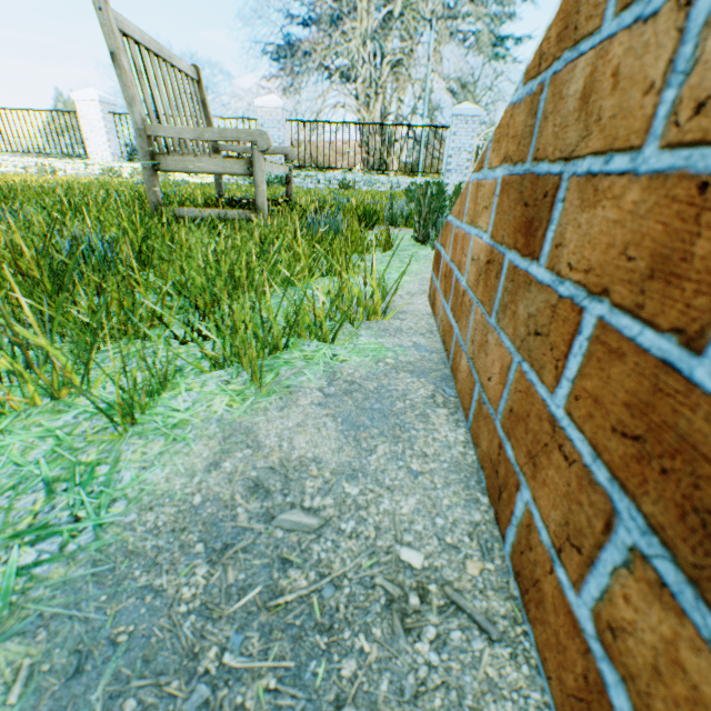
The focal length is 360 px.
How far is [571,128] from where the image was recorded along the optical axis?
40 centimetres

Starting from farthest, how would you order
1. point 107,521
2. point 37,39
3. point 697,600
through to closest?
point 37,39
point 107,521
point 697,600

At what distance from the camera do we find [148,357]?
0.97m

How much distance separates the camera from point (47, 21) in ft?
135

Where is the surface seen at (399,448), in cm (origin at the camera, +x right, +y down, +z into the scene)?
(8, 18, 69)

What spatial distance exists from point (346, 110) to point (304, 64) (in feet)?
26.5

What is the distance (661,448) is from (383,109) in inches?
2661

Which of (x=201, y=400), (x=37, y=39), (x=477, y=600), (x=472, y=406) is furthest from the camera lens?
(x=37, y=39)

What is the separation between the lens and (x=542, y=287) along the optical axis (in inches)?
17.2

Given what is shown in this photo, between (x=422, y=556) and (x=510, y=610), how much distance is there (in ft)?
0.38

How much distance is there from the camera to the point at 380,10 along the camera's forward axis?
48.7m

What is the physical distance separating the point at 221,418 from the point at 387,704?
0.55m

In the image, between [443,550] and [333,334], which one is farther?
[333,334]

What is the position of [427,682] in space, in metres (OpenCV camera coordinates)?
(0.07, 0.34, 0.37)

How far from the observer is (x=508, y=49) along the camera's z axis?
50.3 meters

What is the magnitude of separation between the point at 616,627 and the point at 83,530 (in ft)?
2.06

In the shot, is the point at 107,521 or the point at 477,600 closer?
the point at 477,600

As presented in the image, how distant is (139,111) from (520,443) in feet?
10.4

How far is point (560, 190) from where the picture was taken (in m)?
0.41

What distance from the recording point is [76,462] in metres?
0.62

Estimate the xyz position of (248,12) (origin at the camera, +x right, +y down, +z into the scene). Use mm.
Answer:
(-14211, -45431, 47125)

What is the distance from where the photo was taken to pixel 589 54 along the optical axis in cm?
37

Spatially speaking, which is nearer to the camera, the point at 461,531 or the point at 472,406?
the point at 461,531
